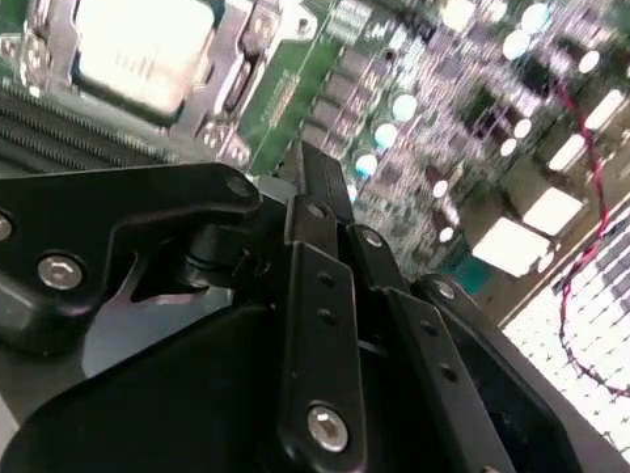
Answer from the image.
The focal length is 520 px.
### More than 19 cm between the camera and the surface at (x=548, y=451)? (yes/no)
No.

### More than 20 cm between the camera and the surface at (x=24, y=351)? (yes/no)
No.

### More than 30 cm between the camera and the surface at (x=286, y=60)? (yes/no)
No.

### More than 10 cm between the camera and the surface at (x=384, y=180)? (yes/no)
Yes.

